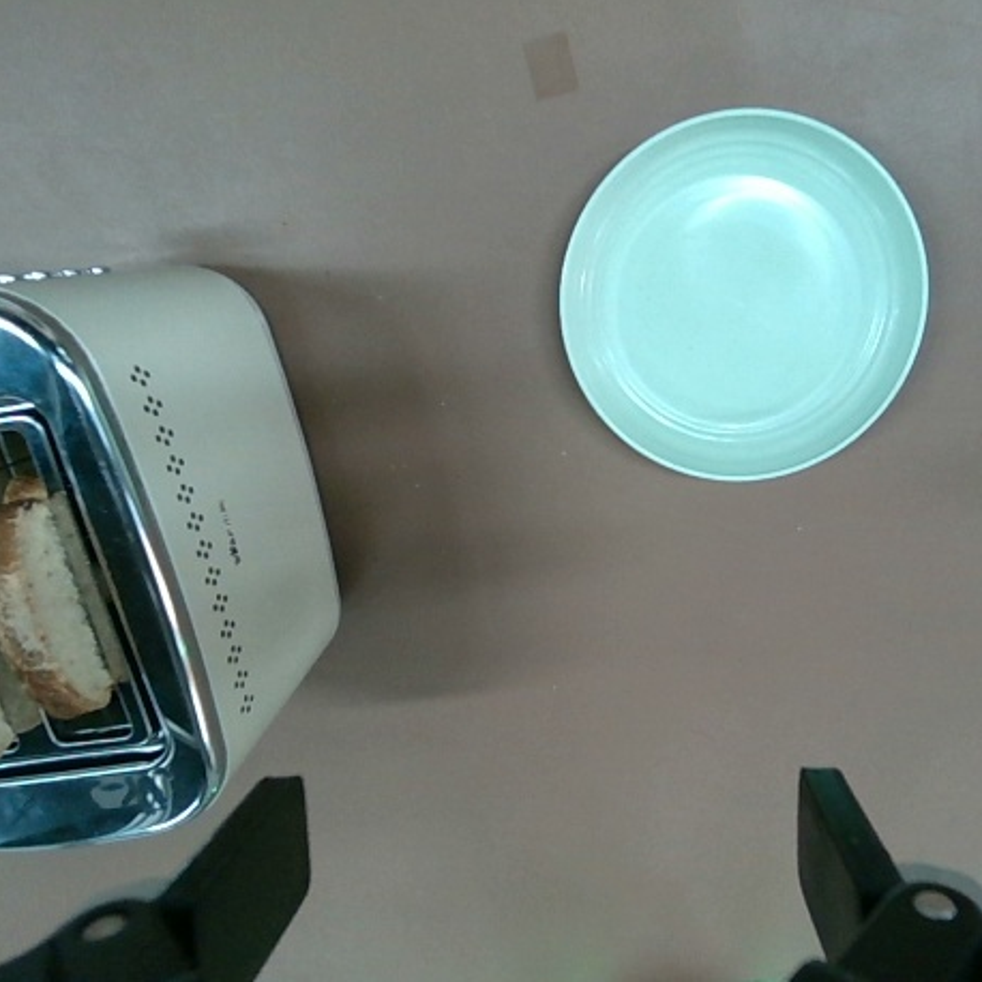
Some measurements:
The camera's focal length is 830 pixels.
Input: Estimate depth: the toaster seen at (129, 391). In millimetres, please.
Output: Roughly 336 millimetres.
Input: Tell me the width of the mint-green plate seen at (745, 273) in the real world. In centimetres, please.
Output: Roughly 19.9 centimetres.
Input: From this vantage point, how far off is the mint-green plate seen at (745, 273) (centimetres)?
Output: Roughly 46.2 centimetres.
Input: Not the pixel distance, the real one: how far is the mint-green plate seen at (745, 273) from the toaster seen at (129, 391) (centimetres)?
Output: Roughly 30.9 centimetres.
